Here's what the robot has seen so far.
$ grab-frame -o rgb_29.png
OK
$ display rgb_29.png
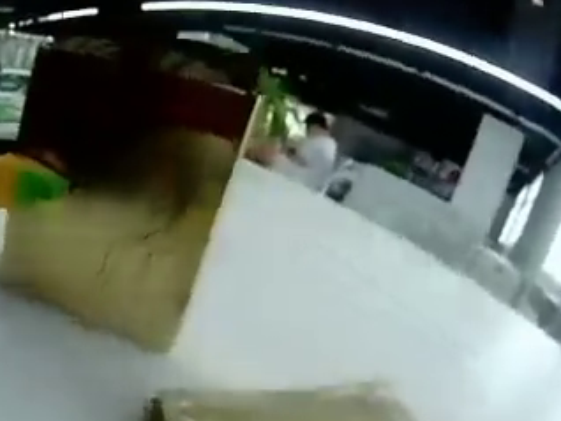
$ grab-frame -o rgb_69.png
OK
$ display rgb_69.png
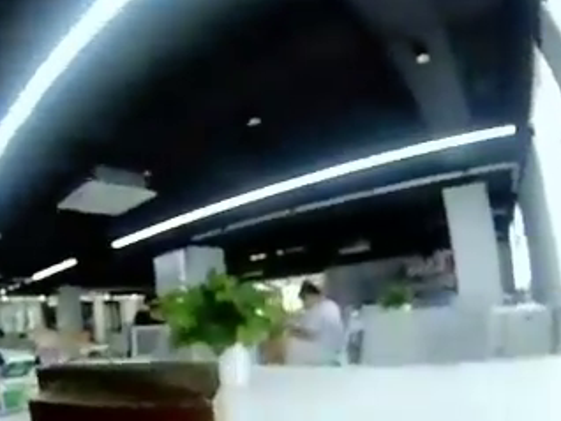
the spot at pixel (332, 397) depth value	77cm
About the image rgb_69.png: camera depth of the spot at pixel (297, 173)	464cm
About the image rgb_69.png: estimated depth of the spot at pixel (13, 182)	348cm
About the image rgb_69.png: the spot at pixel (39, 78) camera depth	200cm
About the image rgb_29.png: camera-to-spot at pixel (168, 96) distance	17cm
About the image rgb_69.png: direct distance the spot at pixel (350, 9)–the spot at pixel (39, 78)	220cm
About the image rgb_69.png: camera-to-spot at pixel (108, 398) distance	18cm
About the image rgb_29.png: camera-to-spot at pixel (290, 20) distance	463cm
